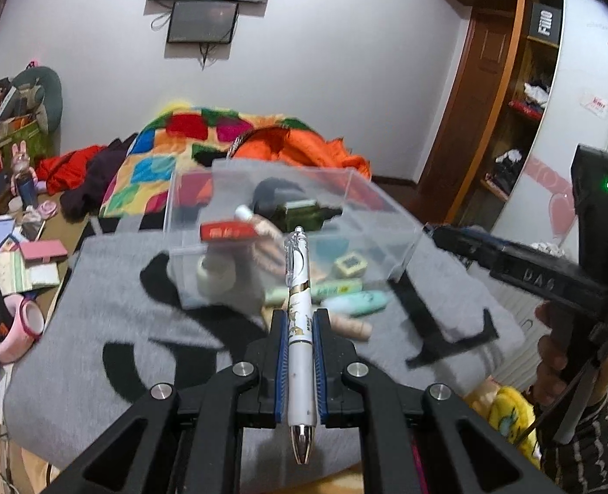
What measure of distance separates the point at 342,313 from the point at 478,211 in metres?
1.65

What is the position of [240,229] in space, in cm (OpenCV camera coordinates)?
(-6.5, -1.8, 26.7)

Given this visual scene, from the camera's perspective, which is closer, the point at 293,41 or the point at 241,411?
the point at 241,411

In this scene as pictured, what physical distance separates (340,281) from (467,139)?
7.368ft

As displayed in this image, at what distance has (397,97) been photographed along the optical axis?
1.89 m

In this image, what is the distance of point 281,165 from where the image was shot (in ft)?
1.94

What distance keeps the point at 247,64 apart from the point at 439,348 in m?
1.82

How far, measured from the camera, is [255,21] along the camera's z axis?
48.10 inches

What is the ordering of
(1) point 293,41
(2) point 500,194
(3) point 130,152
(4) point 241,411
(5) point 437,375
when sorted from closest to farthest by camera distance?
(4) point 241,411 < (5) point 437,375 < (3) point 130,152 < (2) point 500,194 < (1) point 293,41

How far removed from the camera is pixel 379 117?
6.501 ft

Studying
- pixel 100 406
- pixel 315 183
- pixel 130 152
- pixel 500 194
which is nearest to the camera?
pixel 100 406

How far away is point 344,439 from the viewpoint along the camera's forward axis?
0.498 ft

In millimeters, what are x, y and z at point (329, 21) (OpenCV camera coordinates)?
(180, -1542, 1335)

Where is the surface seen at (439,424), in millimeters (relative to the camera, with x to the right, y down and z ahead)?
(34, 45, 50)

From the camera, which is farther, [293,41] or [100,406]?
[293,41]

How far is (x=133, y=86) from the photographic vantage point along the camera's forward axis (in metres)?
1.21

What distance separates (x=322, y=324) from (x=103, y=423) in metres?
0.18

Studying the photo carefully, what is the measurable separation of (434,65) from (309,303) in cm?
254.9

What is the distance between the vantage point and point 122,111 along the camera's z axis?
127.9 cm

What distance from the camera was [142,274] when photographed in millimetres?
243

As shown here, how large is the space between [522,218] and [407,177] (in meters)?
1.64

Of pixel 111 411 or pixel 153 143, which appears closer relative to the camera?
pixel 111 411

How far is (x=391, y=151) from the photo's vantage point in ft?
7.40
